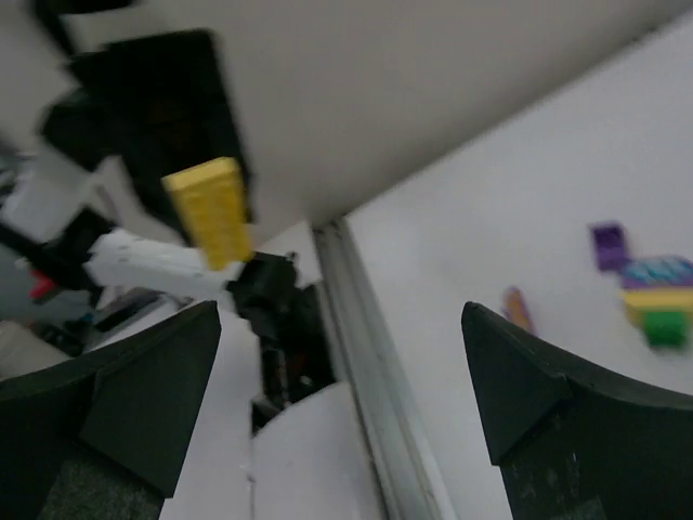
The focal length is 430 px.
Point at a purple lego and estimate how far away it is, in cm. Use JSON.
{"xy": [612, 255], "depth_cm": 45.0}
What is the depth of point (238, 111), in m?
0.695
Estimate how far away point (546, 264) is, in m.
0.508
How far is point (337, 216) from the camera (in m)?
0.838
